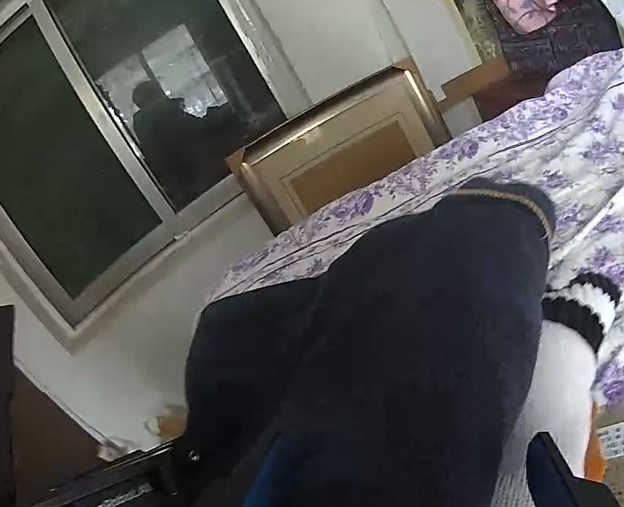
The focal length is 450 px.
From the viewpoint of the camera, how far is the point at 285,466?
102mm

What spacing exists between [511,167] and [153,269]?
114.9cm

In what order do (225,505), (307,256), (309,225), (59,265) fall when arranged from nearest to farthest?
(225,505), (307,256), (309,225), (59,265)

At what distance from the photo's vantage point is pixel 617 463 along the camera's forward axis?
0.679 feet

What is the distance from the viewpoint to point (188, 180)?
145.0 centimetres

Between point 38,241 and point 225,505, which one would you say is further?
point 38,241

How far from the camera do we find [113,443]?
5.014 feet

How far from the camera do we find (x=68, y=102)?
1.278 m

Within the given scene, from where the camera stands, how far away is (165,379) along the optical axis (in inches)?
59.03

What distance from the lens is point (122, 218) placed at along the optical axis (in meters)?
1.440

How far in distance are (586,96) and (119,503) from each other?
0.832m

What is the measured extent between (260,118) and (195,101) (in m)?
0.228

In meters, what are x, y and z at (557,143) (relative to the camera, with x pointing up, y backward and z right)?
(0.179, -0.584, 0.355)

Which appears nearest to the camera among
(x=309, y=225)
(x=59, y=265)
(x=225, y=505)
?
(x=225, y=505)

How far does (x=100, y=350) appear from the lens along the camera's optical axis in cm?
142.4

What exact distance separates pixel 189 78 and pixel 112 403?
3.770 ft

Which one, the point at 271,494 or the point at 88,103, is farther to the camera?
the point at 88,103

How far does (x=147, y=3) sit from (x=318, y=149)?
0.786 m

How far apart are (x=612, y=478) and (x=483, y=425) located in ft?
0.626

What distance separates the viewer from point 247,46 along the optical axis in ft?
4.418

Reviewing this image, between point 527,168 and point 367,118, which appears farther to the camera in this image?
point 367,118

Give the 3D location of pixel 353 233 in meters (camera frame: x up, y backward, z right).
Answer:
(0.029, -0.652, 0.060)

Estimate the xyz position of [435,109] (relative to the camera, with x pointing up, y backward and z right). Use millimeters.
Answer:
(474, -1347, 373)
